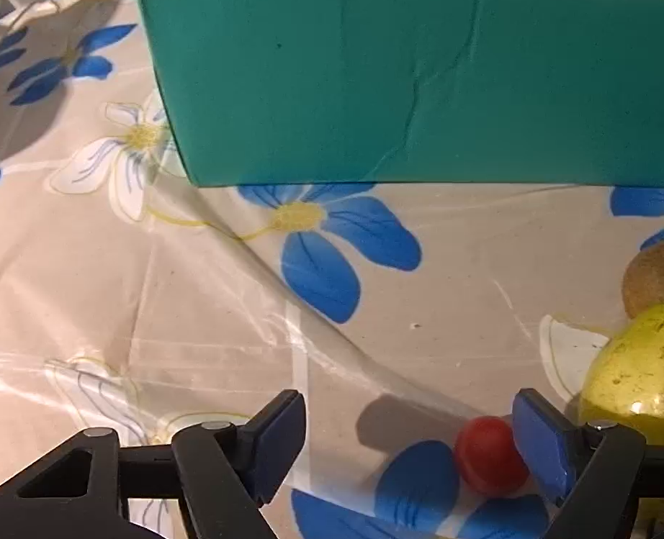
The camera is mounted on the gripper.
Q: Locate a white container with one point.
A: I don't see any white container in this image.
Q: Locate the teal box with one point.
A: x=450, y=83
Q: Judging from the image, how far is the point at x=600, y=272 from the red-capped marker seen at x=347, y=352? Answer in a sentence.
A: There isn't a red-capped marker in this view.
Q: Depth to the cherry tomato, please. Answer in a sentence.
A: It's about 15.8 cm away.
